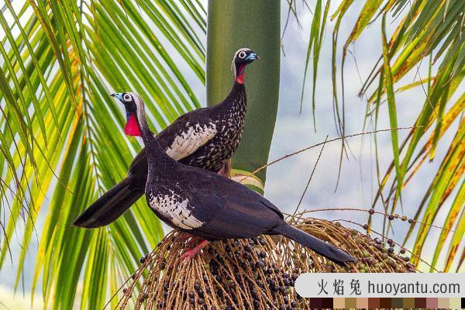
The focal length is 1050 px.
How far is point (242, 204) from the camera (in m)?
2.186
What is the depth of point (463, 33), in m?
2.523
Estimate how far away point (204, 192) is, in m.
2.202
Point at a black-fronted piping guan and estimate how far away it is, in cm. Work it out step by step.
Pixel: (211, 200)
Opposite edges: (123, 102), (343, 265)
Size in the image = sqrt((343 - 123)^2 + (265 - 102)^2) = 274 px
Actual size ≈ 57.0 cm
Depth = focal length * actual size / size in the image = 1050 * 57.0 / 274 = 218.4 cm
